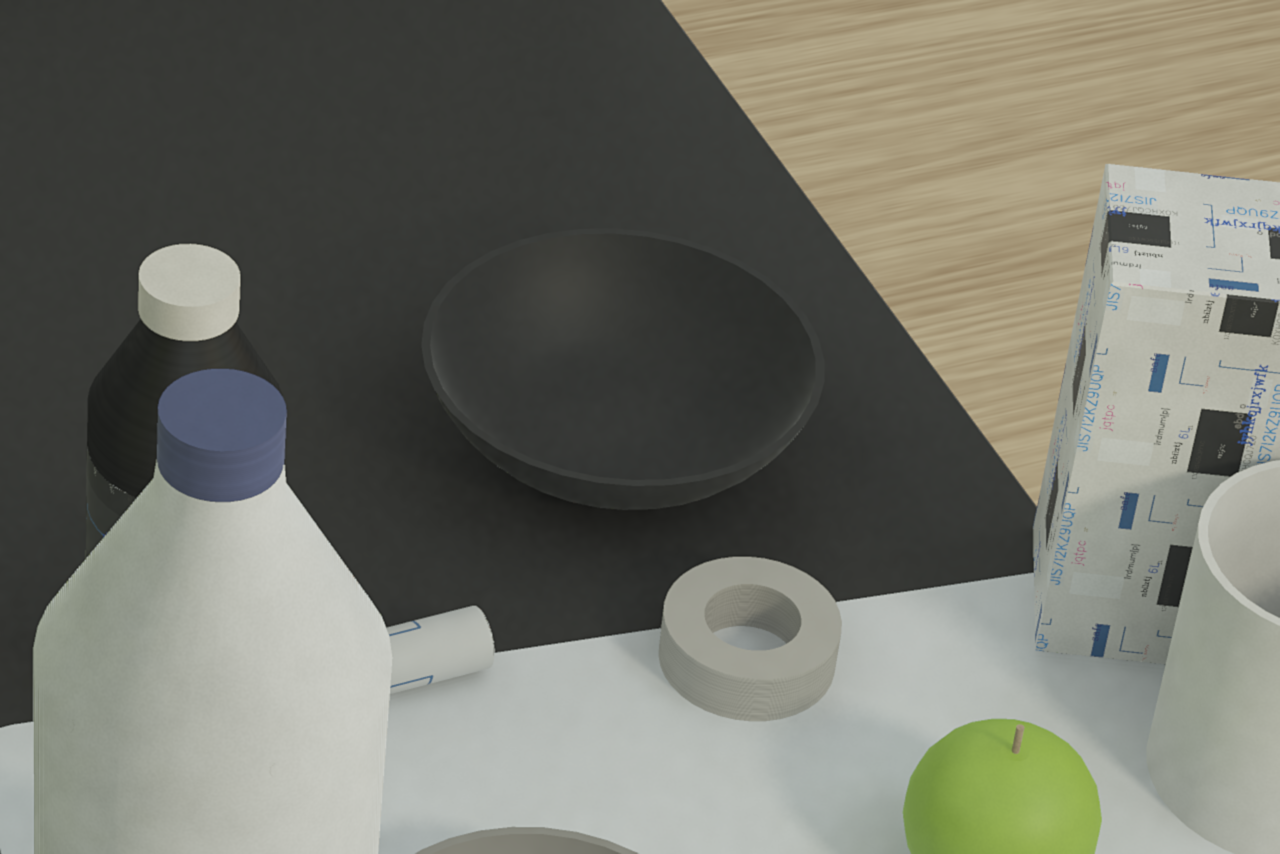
d(point (1201,706), point (1199,336)) (meters) ... 0.12
range to point (1201,706) (meters) ... 1.34
distance between point (686,410) and point (1146,659) (meters) ... 0.19
lens-to-point (686,410) distance (meters) ... 1.50
camera-to-point (668,495) distance (meters) ... 1.42
estimated 3D distance, point (668,495) to point (1278,574) (meters) ... 0.20
distance from camera to point (1199,336) (meters) ... 1.34
